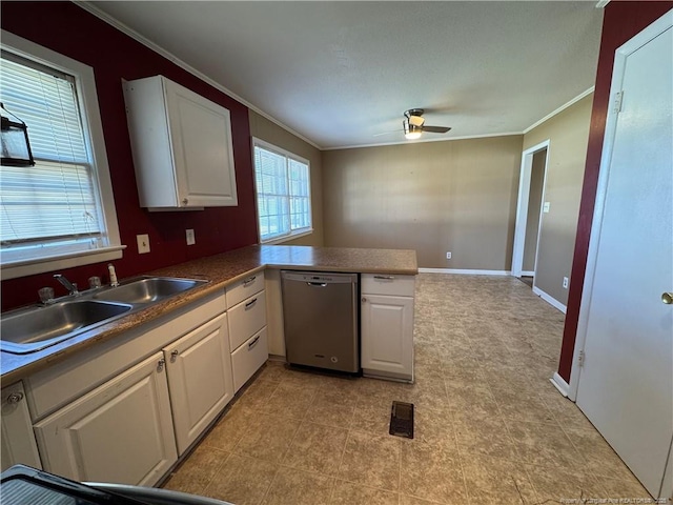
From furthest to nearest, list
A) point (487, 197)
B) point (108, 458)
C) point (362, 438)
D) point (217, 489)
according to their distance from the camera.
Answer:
point (487, 197), point (362, 438), point (217, 489), point (108, 458)

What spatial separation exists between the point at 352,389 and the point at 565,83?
11.1 feet

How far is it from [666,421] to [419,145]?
4.49 meters

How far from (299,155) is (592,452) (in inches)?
171

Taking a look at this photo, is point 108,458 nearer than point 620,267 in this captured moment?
Yes

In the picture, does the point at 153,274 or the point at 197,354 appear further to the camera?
the point at 153,274

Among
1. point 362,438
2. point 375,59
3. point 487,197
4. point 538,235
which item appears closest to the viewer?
point 362,438

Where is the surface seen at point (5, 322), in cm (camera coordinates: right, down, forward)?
(-134, 28, 110)

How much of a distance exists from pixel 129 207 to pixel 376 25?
6.37 ft

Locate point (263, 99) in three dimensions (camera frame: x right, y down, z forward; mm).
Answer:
(-756, -1582, 2820)

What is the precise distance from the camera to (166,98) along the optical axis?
5.30 ft

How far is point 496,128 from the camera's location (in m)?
4.17

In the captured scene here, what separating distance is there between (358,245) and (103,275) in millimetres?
4327

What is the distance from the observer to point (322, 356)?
2137 millimetres

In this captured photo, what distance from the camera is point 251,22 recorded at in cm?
165

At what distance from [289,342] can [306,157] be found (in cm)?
337

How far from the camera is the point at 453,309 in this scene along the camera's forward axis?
11.1ft

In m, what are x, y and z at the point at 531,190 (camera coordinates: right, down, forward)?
(3.33, -1.05, 4.65)

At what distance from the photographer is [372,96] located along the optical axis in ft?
9.11

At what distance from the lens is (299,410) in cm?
179

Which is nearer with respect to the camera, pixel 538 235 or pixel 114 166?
pixel 114 166

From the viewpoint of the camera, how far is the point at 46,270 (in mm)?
1310

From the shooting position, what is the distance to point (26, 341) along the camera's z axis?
3.86ft
